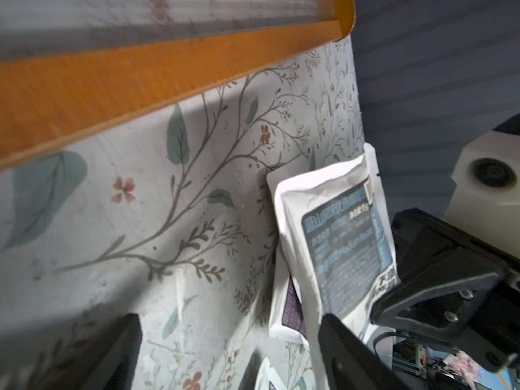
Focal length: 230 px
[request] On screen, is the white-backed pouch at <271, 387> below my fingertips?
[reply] Yes
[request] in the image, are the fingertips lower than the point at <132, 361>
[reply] No
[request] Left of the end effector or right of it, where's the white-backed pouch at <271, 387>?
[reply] Right
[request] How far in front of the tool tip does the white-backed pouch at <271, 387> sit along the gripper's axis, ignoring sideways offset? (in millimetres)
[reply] 28 mm
